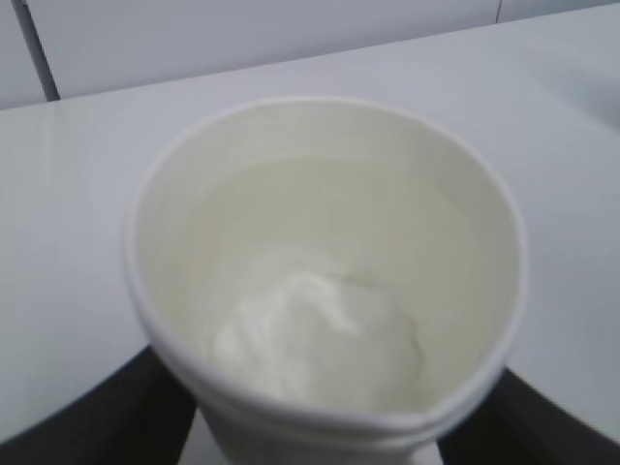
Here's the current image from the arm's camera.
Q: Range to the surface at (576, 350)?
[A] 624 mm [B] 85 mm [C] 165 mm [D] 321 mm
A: C
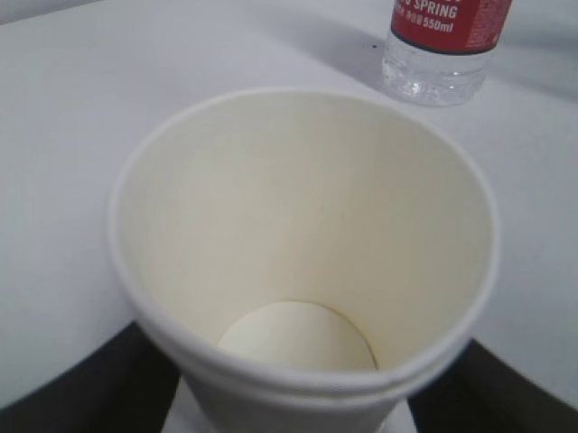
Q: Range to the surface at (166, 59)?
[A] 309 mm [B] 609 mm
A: A
